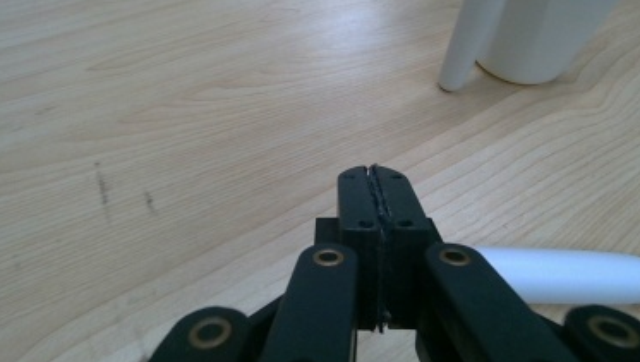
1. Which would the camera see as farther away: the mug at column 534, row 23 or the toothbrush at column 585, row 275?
the mug
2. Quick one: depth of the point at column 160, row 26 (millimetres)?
274 millimetres
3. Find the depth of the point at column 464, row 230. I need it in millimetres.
193 millimetres
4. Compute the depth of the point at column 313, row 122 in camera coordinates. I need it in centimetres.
22.9 centimetres
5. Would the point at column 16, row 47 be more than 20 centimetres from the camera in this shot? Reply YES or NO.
YES
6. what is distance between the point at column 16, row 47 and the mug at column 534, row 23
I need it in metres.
0.339 metres
